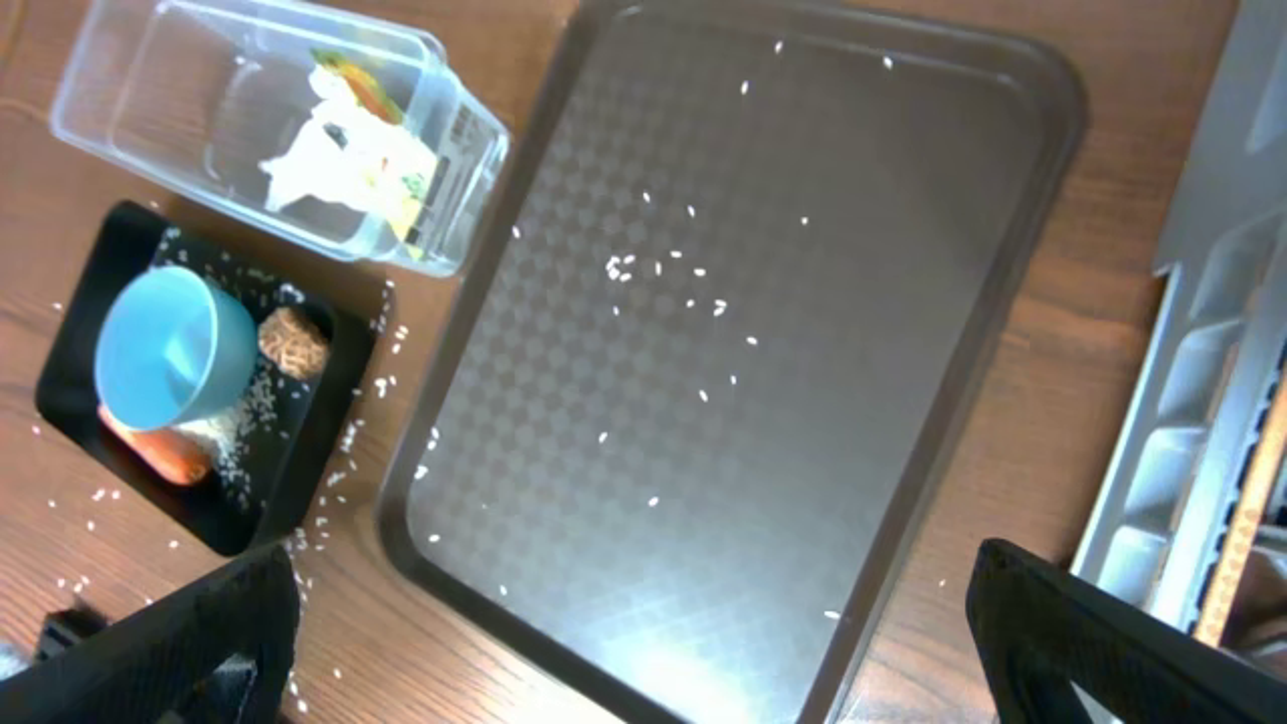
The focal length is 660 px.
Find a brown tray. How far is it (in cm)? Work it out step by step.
Location: (825, 147)
Edges: (478, 237), (955, 431)
Size in pixels = √((955 − 478)² + (431 − 237)²) = 515 px
Physical size ≈ 30.5 cm
Distance = focal length × physical size ÷ size in pixels = 660 × 30.5 ÷ 515 = 39.1 cm
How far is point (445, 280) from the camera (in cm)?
44.4
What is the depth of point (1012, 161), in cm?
33.0
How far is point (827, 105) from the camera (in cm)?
36.6
